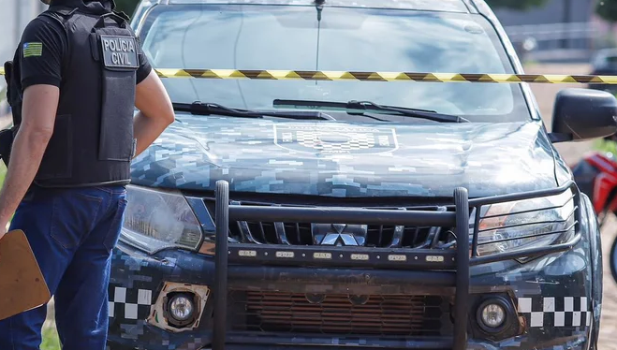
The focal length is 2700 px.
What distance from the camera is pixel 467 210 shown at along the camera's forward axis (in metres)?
8.86

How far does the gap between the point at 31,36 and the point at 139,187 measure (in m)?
1.36

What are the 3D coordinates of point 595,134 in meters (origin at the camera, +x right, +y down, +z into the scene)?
(1.14, -0.16, 10.72)

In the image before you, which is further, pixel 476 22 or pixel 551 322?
pixel 476 22

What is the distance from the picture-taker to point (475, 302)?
8926 mm

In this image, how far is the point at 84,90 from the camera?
8252 millimetres

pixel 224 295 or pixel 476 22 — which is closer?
pixel 224 295

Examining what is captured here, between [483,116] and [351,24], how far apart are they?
3.95 feet

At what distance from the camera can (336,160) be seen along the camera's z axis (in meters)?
9.46

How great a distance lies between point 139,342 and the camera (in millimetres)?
8946

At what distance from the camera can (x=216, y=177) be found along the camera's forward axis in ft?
30.0

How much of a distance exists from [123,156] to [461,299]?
1.19 meters

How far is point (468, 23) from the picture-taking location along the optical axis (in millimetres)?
11908

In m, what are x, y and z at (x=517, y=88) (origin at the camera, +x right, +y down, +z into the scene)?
(0.87, -0.36, 11.18)

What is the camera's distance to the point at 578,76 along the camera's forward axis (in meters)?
11.4

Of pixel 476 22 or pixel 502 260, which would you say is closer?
pixel 502 260

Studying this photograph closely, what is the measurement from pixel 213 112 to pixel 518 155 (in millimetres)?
1394

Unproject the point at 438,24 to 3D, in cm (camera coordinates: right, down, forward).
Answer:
(57, -66, 1188)

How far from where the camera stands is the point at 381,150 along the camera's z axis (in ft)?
31.9

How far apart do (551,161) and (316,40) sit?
1966 millimetres

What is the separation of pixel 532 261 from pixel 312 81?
2249 mm
